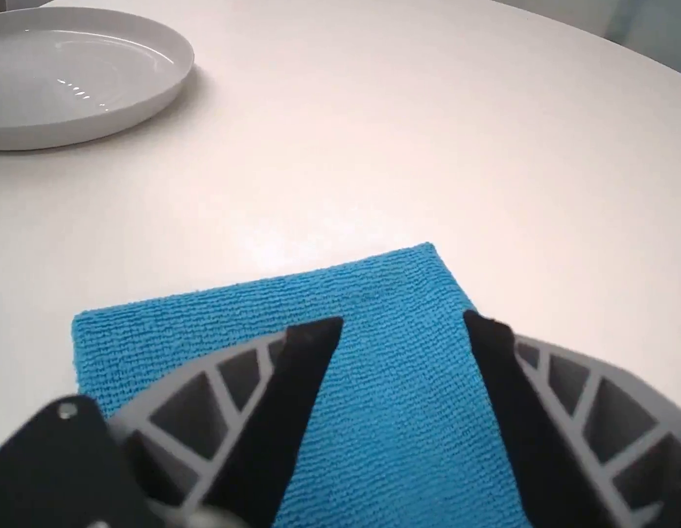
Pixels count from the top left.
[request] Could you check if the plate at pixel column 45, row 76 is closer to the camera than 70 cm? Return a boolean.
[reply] true
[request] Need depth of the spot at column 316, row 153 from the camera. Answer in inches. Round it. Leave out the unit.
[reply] 11
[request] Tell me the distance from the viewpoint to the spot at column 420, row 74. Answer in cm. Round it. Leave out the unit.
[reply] 41
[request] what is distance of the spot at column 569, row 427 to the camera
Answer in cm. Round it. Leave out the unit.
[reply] 7
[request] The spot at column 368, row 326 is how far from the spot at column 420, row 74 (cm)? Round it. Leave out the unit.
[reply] 30
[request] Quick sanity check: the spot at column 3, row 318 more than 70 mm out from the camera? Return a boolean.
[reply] true
